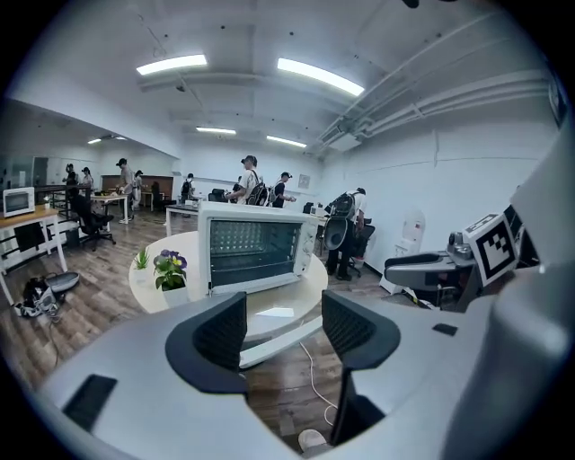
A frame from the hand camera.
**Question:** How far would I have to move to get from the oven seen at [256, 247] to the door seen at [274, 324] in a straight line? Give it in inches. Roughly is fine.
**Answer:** It's about 17 in.

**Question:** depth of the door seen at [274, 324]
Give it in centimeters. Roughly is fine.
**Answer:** 31 cm or so.

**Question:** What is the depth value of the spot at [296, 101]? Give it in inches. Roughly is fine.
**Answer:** The depth is 101 in.

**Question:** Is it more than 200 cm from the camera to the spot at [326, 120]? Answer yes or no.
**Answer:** Yes

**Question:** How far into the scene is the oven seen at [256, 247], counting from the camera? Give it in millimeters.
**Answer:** Looks like 696 mm.

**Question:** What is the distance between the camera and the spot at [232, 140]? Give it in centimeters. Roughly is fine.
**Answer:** 440 cm.

